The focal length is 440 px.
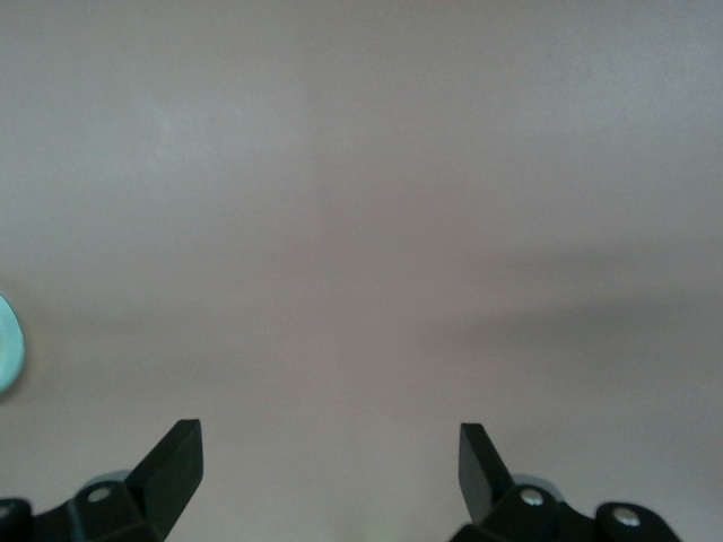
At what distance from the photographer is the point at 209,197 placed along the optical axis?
0.52 meters

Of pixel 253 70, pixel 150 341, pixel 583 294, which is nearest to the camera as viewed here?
pixel 253 70

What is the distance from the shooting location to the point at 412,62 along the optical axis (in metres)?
0.48

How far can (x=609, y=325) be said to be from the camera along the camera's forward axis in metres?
0.53

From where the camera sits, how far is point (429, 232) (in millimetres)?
514

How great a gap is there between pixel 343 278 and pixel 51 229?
36.7 centimetres

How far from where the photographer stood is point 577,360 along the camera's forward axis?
53.7cm

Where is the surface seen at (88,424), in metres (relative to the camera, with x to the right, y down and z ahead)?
(-0.376, 0.206, 0.590)

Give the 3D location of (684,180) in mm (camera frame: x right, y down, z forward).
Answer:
(360, -105, 488)

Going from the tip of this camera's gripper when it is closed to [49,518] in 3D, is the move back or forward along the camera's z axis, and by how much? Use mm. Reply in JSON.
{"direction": "back", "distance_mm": 60}

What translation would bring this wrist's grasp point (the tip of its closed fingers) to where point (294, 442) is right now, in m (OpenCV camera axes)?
(-0.083, 0.166, 0.417)

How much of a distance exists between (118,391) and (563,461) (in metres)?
0.59

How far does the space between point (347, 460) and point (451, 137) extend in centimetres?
43.0

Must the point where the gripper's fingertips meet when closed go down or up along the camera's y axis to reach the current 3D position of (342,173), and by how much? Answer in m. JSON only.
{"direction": "up", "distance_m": 0.175}

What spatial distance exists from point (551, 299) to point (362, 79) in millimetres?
338

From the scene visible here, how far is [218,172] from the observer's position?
1.674ft

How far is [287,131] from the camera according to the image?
49.7cm

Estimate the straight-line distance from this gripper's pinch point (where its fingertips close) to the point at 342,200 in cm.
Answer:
37.6

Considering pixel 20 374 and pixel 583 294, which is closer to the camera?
pixel 583 294

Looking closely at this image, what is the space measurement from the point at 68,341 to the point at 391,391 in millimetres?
426

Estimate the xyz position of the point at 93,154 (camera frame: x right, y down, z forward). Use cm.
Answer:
(-32.1, -14.1, 51.3)

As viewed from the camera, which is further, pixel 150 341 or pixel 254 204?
pixel 150 341

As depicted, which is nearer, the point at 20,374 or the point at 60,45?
the point at 60,45

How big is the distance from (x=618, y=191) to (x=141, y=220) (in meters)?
0.56

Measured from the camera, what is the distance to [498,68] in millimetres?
474

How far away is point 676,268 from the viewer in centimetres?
50.8

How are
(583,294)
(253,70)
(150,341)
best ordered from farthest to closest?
(150,341) → (583,294) → (253,70)
